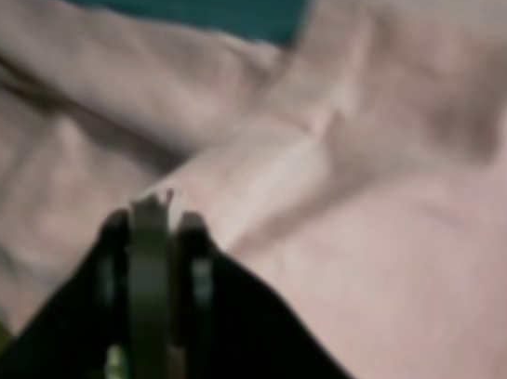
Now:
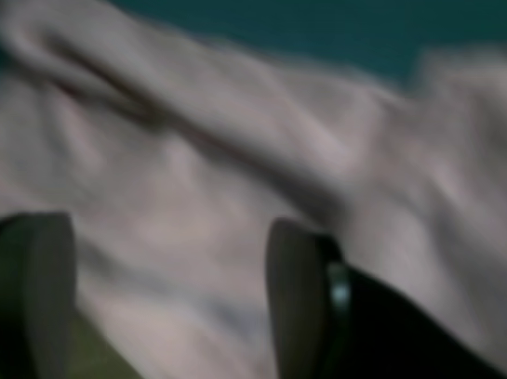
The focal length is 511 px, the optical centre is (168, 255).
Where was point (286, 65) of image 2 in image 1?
[166, 30]
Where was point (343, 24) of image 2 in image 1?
out of view
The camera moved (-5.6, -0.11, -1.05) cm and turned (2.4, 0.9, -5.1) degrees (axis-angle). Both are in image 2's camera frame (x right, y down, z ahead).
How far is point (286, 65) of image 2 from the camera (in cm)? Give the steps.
Match in image 1: (166, 30)
Lens distortion: small
Corrected for the turn = (166, 30) rotated by (-2.4, -0.9, 5.1) degrees = (177, 55)
Shift in x = 177 - 286 = -109 px
Pixels from centre = 177 - 168 = 9 px
Depth = (focal length * move right - pixels from centre * move ahead) / shift = (511 * (-5.6) - 9 * (-1.05)) / (-109) = (-2861.6 - (-9.45)) / (-109) = -2852.15 / (-109) = 26.2 cm
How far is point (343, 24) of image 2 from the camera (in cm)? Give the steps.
Match in image 1: out of view, so can't triangulate
Depth by eye ≈ 25.5 cm
